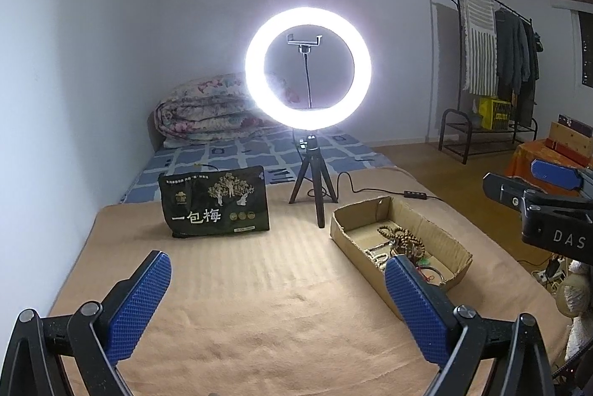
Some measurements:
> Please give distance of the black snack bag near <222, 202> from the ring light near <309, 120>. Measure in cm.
25.7 cm
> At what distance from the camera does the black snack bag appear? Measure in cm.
55.6 cm
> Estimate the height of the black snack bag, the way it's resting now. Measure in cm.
13.4 cm
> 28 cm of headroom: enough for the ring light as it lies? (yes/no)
No
